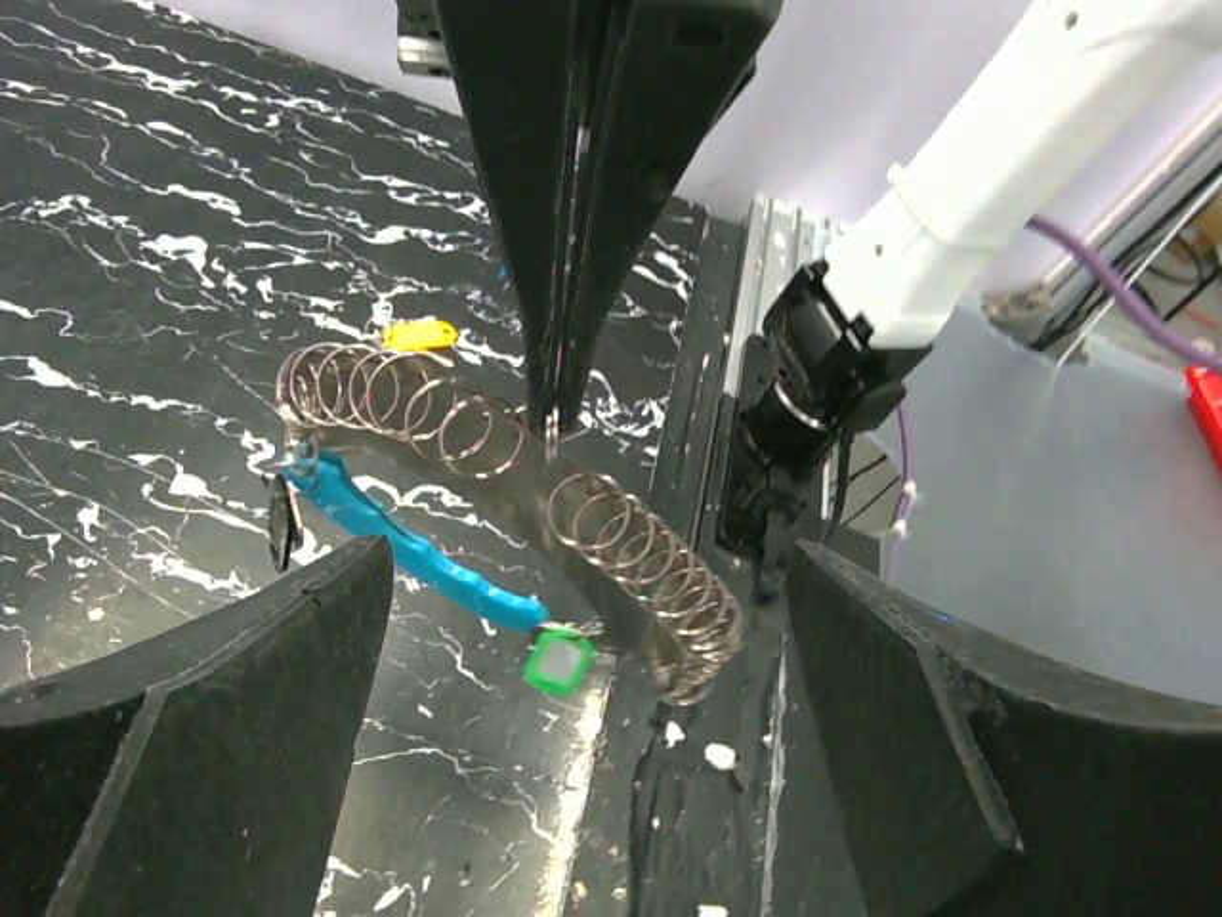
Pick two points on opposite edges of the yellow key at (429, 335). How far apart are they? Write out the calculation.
Physical span ≈ 4.8 cm
Endpoints: (384, 335), (457, 335)
Apparent span = 457 - 384 = 73 px
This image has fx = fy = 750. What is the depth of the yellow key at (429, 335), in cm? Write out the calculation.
Depth = focal length × physical span / apparent span = 750 × 4.8 / 73 = 49.3 cm
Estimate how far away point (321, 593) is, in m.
0.110
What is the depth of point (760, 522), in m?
0.495
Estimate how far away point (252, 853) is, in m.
0.089
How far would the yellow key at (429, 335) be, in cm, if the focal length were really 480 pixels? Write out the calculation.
Depth = focal length × physical span / apparent span = 480 × 4.8 / 73 = 31.6 cm
